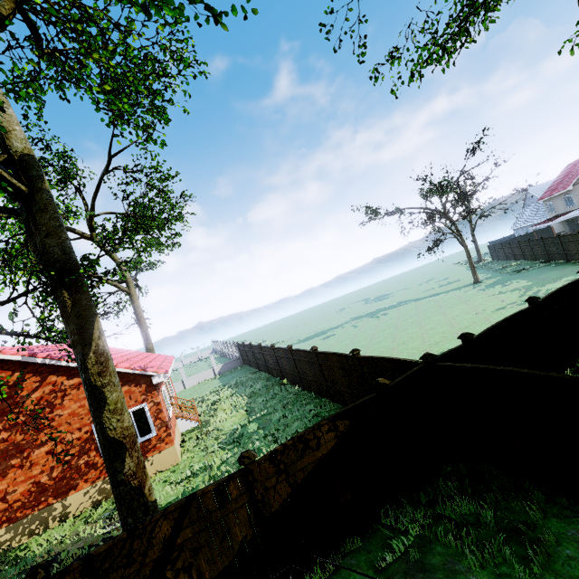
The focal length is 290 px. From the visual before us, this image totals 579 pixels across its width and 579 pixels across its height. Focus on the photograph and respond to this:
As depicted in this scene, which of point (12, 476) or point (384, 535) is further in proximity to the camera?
point (12, 476)

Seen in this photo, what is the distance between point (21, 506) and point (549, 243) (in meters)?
39.2

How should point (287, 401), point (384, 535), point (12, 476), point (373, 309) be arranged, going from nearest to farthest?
point (384, 535) → point (12, 476) → point (287, 401) → point (373, 309)

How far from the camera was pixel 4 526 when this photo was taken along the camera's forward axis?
1010 cm

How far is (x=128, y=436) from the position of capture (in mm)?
7465

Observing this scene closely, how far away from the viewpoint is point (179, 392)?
93.8ft

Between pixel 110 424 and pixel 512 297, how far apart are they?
23497 mm

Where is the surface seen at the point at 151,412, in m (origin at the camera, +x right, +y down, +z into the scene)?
(-5.79, 5.14, 12.15)

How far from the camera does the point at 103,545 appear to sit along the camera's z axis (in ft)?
14.2

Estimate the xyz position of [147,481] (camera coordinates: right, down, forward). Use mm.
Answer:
(-3757, 5069, 7633)

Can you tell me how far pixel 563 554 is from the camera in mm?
4289

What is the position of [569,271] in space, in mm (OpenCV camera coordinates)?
(20432, -1287, 21125)

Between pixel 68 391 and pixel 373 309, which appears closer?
pixel 68 391

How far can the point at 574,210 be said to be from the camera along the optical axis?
115 ft

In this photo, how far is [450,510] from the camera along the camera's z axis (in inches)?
221

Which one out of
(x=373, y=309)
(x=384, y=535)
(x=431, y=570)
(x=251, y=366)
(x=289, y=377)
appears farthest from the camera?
(x=373, y=309)

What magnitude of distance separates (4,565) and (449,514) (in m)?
13.2

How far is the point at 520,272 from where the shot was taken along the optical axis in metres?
27.8

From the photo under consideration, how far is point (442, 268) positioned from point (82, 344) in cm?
7446

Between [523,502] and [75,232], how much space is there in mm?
39447

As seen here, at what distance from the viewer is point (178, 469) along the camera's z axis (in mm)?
11594

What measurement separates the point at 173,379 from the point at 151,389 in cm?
3073

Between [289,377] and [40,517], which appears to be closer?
[40,517]
